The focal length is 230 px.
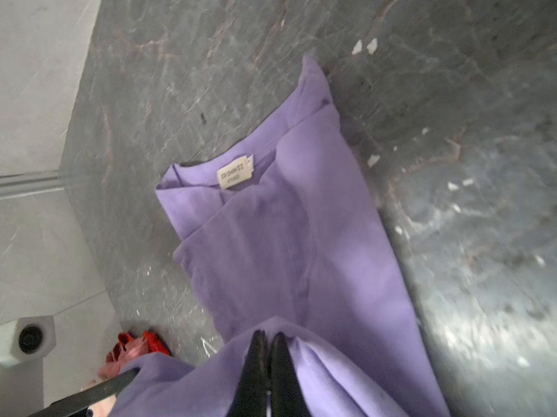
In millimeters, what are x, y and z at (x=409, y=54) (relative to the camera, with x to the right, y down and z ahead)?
(60, -66, 110)

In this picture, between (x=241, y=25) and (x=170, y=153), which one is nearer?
(x=241, y=25)

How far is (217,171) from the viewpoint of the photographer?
19.7 centimetres

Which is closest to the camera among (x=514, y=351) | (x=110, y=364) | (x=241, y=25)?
(x=514, y=351)

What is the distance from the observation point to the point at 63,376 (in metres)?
0.483

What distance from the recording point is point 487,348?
0.120 meters

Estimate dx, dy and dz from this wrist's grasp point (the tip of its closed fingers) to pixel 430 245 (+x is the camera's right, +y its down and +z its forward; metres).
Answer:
(0.082, -0.033, 0.029)

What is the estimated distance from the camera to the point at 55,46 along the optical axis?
291mm

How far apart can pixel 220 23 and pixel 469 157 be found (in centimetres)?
17.1

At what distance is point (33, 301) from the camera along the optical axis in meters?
0.483

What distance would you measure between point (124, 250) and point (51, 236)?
31.8cm

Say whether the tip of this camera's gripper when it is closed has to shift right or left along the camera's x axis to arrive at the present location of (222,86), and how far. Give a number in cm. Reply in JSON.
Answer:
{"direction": "left", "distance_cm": 3.8}

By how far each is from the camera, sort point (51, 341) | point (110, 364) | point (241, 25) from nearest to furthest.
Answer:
point (241, 25) < point (51, 341) < point (110, 364)

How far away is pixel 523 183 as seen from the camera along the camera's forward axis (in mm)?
99

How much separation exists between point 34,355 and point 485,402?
30.8 cm

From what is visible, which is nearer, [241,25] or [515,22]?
[515,22]

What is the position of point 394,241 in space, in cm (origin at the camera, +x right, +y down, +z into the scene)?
(6.5, 1.7, 13.3)

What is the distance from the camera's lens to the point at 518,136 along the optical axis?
0.097 meters

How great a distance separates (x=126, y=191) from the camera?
32.0cm

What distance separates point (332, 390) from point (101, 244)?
50.0cm

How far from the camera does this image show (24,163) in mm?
471

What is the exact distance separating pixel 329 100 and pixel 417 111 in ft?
0.144

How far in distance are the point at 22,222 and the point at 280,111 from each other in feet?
2.231

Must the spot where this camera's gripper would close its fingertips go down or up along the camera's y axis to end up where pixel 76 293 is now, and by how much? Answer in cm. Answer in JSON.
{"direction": "down", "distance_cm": 13.8}

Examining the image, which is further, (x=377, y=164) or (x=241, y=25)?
(x=241, y=25)

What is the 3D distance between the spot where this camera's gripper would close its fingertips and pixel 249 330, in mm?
24

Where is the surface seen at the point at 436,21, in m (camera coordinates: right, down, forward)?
(0.067, -0.074, 0.102)
